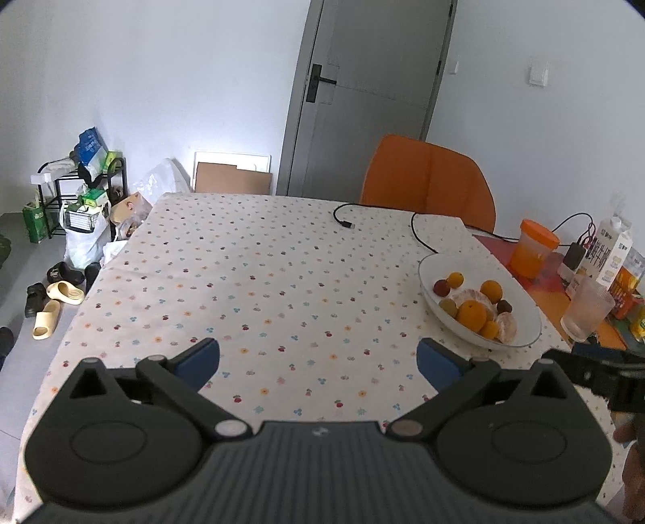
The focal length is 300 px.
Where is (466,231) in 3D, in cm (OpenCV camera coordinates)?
(35.5, -9.4, 67.5)

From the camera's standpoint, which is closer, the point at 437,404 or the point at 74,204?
the point at 437,404

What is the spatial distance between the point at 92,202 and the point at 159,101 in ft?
2.283

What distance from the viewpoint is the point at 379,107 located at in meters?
1.608

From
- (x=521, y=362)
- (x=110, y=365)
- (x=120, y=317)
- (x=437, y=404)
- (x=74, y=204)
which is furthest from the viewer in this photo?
(x=74, y=204)

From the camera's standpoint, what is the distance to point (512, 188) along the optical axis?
3.556 feet

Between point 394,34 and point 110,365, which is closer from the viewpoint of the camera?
point 110,365

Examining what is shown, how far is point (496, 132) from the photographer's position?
3.759ft

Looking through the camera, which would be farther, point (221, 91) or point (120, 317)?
point (221, 91)

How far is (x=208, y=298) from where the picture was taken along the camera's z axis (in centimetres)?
33.3

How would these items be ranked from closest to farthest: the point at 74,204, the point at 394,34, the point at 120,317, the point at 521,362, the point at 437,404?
the point at 437,404, the point at 120,317, the point at 521,362, the point at 74,204, the point at 394,34

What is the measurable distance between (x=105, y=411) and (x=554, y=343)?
54.1 centimetres

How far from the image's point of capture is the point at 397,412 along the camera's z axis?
0.821 ft

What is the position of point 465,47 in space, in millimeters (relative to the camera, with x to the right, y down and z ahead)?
(839, -1297, 1243)

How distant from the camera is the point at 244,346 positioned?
0.286 m

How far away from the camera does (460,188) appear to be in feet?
2.891

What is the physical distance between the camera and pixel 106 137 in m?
1.392

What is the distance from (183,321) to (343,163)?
1669 mm

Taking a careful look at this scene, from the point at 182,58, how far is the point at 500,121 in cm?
171.3

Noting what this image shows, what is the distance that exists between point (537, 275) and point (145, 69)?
2.038 metres

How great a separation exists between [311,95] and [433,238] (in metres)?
1.340

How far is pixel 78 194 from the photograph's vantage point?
1355 mm

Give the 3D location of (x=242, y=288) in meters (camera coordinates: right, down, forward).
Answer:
(-0.097, 0.023, 0.361)
